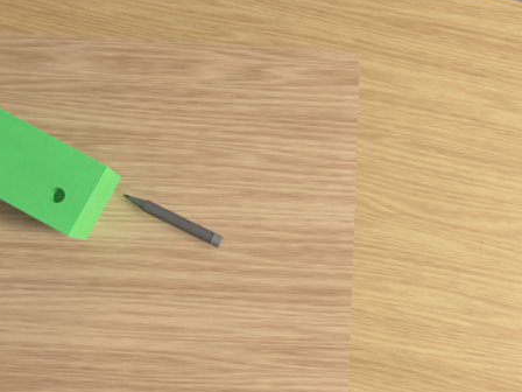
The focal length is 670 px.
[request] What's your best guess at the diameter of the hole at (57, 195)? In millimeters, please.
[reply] About 15 millimetres.
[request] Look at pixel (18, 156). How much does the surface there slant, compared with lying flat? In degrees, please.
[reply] About 0°.
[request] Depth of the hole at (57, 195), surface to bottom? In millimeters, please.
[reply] About 13 millimetres.
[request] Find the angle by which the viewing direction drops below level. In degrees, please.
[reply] About 83°.
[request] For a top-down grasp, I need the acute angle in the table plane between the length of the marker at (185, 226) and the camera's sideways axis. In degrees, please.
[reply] About 26°.
